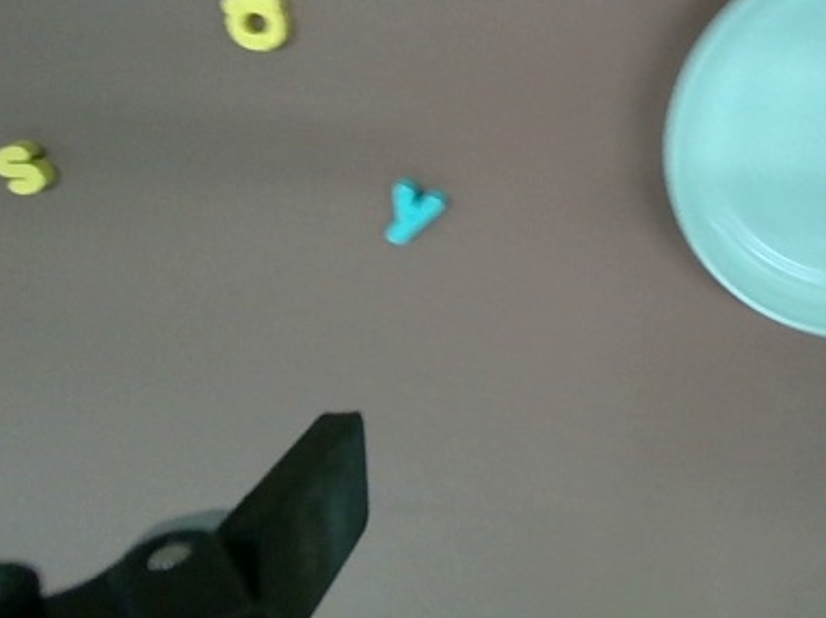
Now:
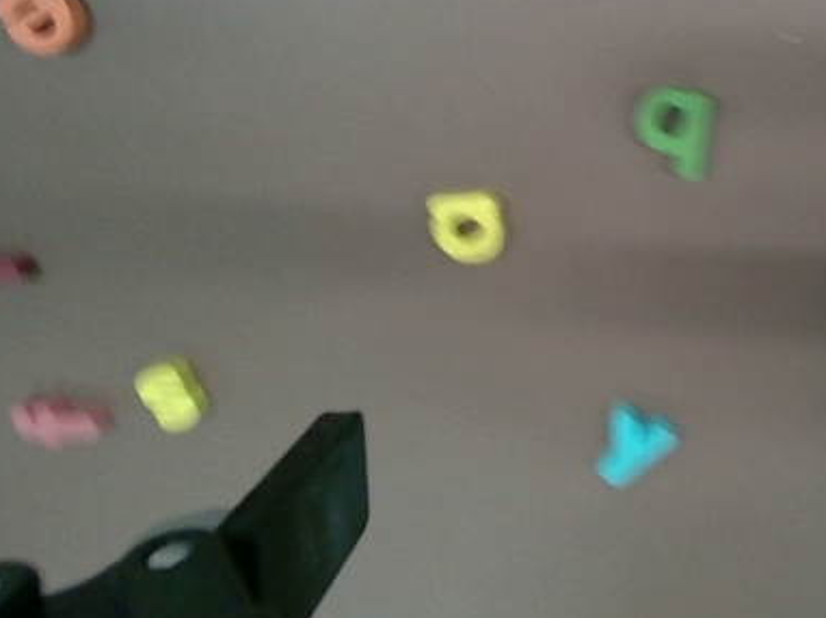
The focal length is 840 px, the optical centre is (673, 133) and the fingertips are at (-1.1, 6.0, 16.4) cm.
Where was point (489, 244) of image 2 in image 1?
[275, 35]
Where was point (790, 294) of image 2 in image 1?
[529, 80]
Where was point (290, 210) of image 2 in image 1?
[105, 9]
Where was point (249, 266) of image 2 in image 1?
[76, 57]
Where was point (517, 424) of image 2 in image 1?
[315, 195]
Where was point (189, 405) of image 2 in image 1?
[36, 174]
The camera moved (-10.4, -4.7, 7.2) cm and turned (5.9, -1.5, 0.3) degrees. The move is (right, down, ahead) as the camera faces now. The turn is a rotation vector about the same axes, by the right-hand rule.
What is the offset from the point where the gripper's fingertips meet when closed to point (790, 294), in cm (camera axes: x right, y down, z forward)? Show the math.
In image 1: (529, 80)
Lens distortion: small
Corrected for the turn = (529, 80) rotated by (-5.9, 1.5, -0.3) degrees = (552, 167)
Disparity in x = 552 - 790 = -238 px
Pixels from centre = 552 - 673 = -121 px
Depth = (focal length × move right - pixels from centre × move ahead) / disparity = (840 × (-10.4) - (-121) × 7.2) / (-238) = (-8736 - (-871.2)) / (-238) = -7864.8 / (-238) = 33.0 cm
Right of the camera = (x - centre x) × depth / focal length = (790 - 673) × 33.0 / 840 = 4.6 cm
Down from the camera = (y - centre y) × depth / focal length = (294 - 133) × 33.0 / 840 = 6.3 cm
Offset = (right, down, depth) - fingertips = (4.6, 6.3, 33.0) - (-1.1, 6.0, 16.4) = (5.7, 0.3, 16.6) cm
Between the fingers? no
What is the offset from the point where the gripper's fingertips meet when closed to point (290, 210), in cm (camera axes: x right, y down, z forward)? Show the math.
In image 1: (105, 9)
Lens distortion: small
Corrected for the turn = (105, 9) rotated by (-5.9, 1.5, -0.3) degrees = (141, 101)
Disparity in x = 141 - 290 = -149 px
Pixels from centre = 141 - 673 = -532 px
Depth = (focal length × move right - pixels from centre × move ahead) / disparity = (840 × (-10.4) - (-532) × 7.2) / (-149) = (-8736 - (-3830.4)) / (-149) = -4905.6 / (-149) = 32.9 cm
Right of the camera ≈ -15.2 cm
Down from the camera ≈ 3.1 cm
Offset = (right, down, depth) - fingertips = (-15.2, 3.1, 32.9) - (-1.1, 6.0, 16.4) = (-14.1, -2.9, 16.5) cm
Between the fingers? no
